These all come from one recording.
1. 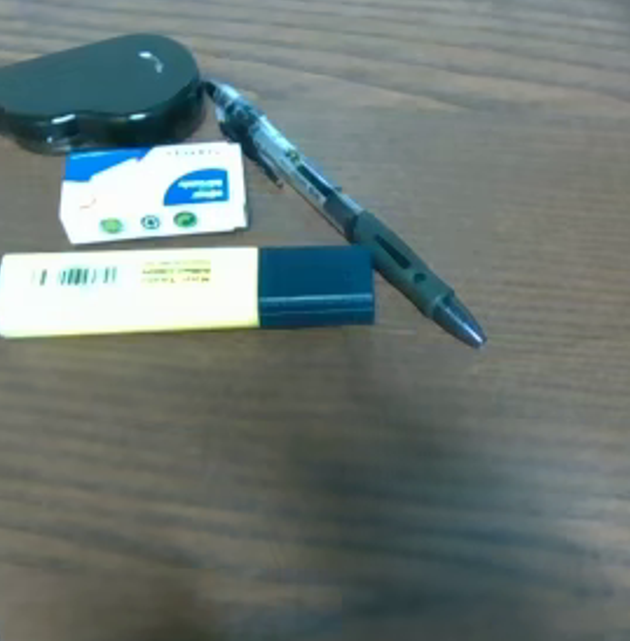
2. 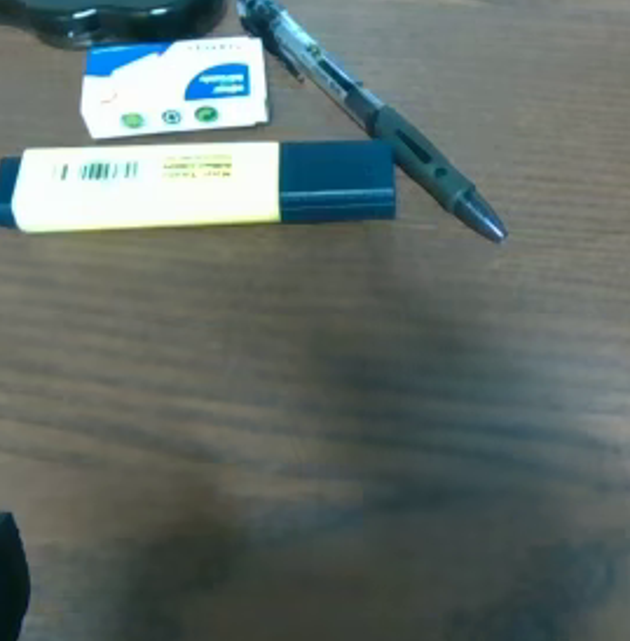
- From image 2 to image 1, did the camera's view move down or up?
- up
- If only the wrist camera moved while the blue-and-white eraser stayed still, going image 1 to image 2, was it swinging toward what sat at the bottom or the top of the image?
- the bottom
